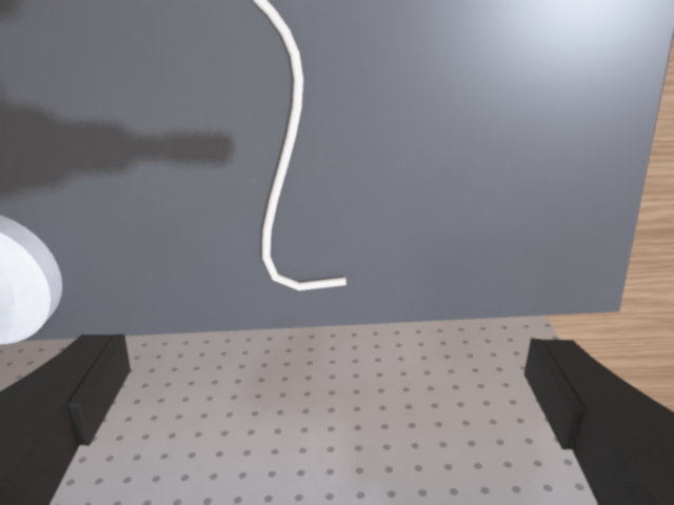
Is point (x=83, y=503) located more distant from the camera compared to point (x=512, y=68)? True or false?
True
Is point (x=299, y=418) located more distant from the camera compared to point (x=464, y=72)? True or false?
True
Distance of point (x=388, y=95) from the lens? Use a full sentence.
Point (x=388, y=95) is at a depth of 31.3 cm.
Where along the depth axis is point (x=501, y=63), counting from the camera? Use a full sentence.
From where the picture was taken, point (x=501, y=63) is about 30.5 cm away.
Straight-line distance, point (x=512, y=68) to point (x=299, y=418)? Use a full sentence.
Measured in 3D, the distance from point (x=512, y=68) to point (x=299, y=418) is 30.4 cm.
